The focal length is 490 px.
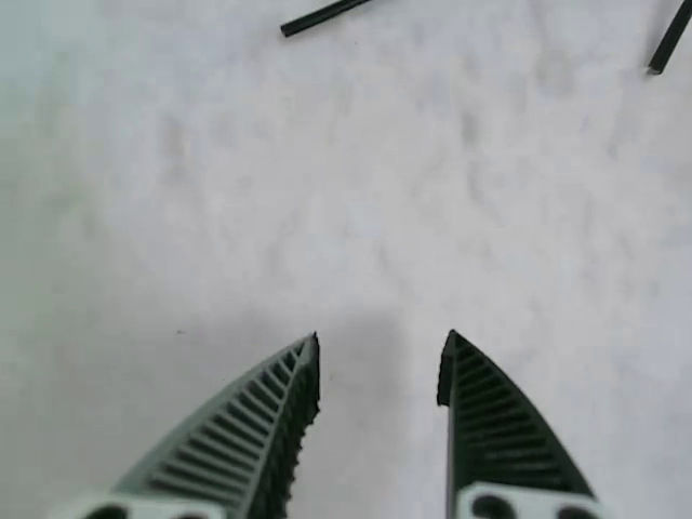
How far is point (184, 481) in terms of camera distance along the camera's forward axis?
82mm

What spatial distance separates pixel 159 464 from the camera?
85 mm

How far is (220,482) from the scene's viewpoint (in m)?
0.083

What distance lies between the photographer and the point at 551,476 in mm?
84

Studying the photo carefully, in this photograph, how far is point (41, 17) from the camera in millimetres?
154

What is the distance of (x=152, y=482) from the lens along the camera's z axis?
0.269 feet

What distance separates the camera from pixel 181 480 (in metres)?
0.082

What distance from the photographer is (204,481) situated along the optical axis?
3.26 inches

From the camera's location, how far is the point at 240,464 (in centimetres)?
8.7
